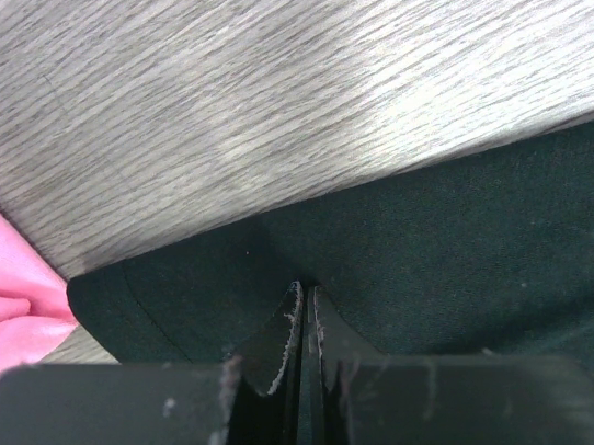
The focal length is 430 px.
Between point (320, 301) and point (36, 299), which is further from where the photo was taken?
point (36, 299)

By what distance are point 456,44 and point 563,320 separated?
9.7 cm

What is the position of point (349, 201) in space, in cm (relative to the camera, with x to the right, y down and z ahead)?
(1.7, -0.7, 13.7)

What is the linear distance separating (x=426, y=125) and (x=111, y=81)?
0.095m

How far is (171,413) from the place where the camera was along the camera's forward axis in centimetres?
3.2

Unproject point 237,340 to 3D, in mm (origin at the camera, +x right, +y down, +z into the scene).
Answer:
(-22, 43, 157)

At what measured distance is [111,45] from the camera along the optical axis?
0.128 meters

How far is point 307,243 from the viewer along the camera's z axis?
14.3 centimetres

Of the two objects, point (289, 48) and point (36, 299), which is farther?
point (36, 299)

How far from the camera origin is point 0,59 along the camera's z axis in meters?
0.133

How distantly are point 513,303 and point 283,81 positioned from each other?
104 millimetres

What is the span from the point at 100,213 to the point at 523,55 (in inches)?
5.51

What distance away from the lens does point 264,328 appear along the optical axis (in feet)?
0.340

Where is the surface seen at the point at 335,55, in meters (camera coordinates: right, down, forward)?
(0.011, -0.047, 0.123)

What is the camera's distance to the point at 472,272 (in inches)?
5.48

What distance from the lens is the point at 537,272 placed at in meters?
0.136

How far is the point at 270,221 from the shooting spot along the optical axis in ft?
0.465

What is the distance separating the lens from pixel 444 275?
0.462ft
